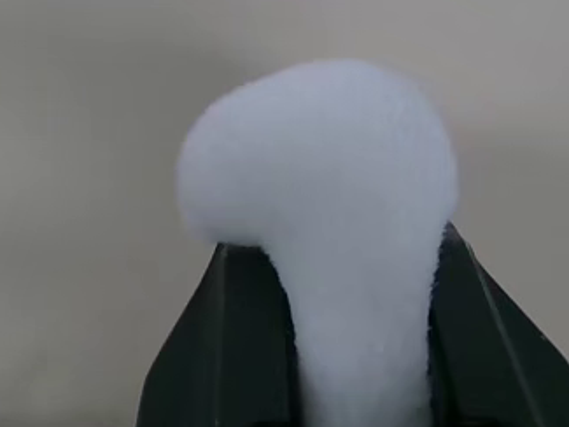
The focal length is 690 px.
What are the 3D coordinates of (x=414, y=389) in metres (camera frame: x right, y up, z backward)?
(0.012, -0.016, -0.064)

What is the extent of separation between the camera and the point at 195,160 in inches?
2.94

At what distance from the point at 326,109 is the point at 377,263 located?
15mm

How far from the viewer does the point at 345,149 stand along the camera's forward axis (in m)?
0.065

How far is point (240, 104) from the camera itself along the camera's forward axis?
0.071 metres

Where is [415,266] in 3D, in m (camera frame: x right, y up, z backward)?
(0.012, -0.005, -0.065)

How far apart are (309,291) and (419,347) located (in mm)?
11

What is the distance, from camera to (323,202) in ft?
0.217

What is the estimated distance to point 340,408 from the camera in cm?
6.3

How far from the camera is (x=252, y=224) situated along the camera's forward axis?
71 millimetres

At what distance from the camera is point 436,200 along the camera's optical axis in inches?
2.70

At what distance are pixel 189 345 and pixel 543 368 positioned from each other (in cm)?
3.2

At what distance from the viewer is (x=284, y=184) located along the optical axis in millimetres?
68

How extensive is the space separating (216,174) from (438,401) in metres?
0.031

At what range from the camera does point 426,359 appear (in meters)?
0.065

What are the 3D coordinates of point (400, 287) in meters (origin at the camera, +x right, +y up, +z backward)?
(0.011, -0.007, -0.065)
